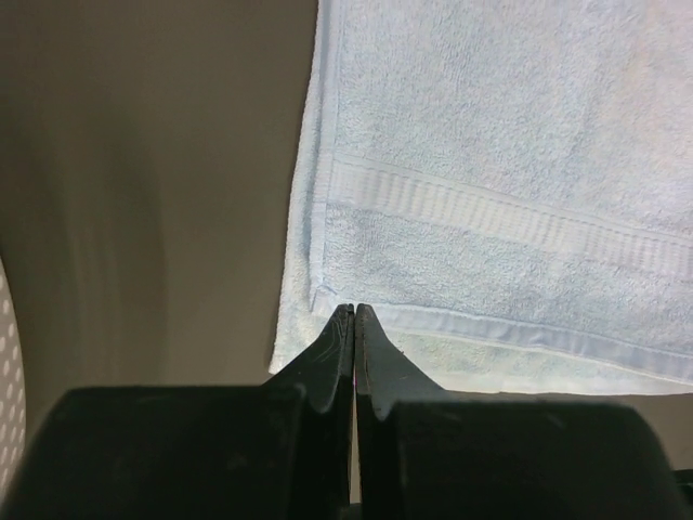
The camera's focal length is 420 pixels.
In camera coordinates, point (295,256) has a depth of 21.7 centimeters.
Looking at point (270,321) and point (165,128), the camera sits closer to point (165,128).
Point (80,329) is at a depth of 20.9 centimeters.
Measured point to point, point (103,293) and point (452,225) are 17.9 centimeters apart.
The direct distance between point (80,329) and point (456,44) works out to 22.8 centimeters.
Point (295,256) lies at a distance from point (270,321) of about 3.9 centimeters.
